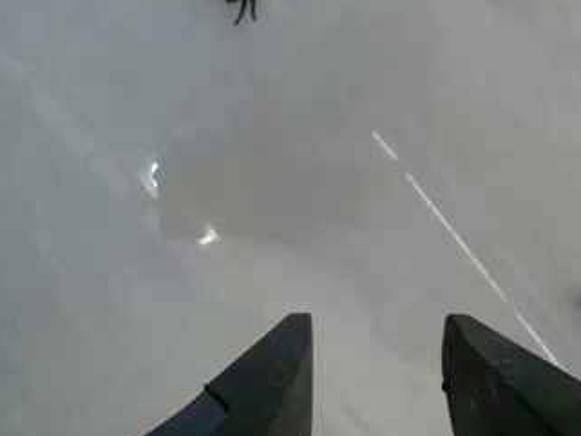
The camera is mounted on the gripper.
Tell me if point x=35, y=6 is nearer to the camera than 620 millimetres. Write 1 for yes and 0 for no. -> 1
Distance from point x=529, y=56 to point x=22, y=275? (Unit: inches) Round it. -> ~10 inches
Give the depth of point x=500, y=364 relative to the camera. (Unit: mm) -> The camera is 81 millimetres from point x=500, y=364.
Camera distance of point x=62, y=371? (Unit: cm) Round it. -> Depth: 28 centimetres.
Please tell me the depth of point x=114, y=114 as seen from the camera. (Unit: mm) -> The depth is 273 millimetres.
